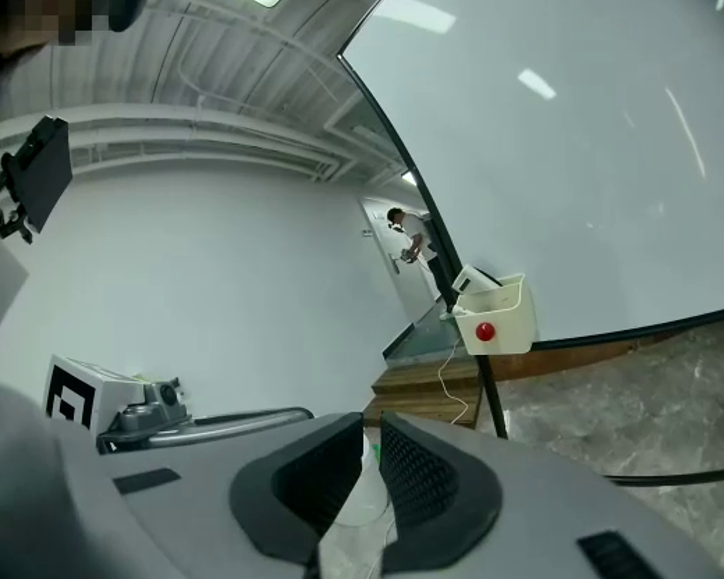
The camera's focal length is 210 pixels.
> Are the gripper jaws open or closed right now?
Slightly open
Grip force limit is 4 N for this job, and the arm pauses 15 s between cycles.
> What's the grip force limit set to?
4 N
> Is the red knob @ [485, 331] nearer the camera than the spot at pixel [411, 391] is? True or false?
true
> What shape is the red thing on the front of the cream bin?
It's round.
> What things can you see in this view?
A large whiteboard, a cream bin with a red round piece on it, wooden steps, a person by a door, a white box with a black logo, and the dark gripper jaws.
